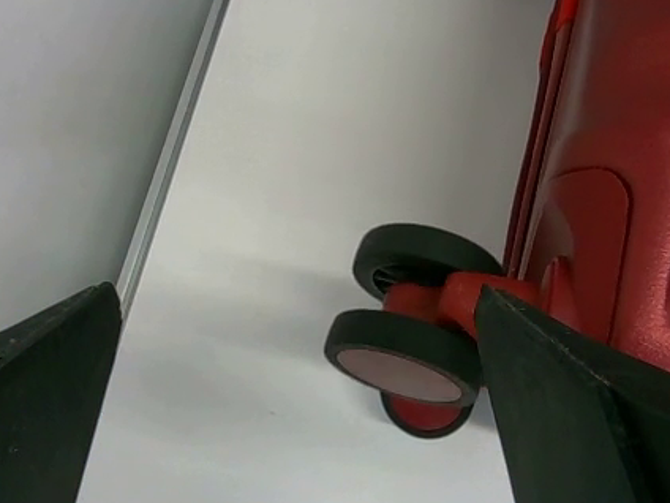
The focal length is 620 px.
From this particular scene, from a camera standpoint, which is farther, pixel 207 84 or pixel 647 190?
pixel 207 84

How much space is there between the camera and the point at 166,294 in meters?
0.458

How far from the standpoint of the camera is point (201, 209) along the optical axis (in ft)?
1.540

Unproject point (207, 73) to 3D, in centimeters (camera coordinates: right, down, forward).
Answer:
(-10.4, -14.6, 49.9)

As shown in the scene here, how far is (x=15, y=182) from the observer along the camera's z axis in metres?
0.431

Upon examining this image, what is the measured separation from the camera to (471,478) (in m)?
0.386

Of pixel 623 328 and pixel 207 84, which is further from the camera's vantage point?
pixel 207 84

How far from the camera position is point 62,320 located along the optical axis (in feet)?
0.391

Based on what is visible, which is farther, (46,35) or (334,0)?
(334,0)

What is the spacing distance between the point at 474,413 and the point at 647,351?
244 millimetres

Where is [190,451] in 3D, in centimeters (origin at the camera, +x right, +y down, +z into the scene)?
(-9.9, 13.6, 42.6)

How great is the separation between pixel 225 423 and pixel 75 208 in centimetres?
21.5

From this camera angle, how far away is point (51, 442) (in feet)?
0.374

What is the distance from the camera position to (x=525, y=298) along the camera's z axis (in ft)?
0.647

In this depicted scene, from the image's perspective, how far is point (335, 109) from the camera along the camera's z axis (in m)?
0.466

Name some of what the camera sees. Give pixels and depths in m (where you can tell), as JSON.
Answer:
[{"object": "aluminium rail", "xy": [184, 113], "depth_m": 0.504}, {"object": "wheel", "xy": [406, 356]}]

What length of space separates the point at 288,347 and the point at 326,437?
0.212 feet

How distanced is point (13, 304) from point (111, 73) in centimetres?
19.9
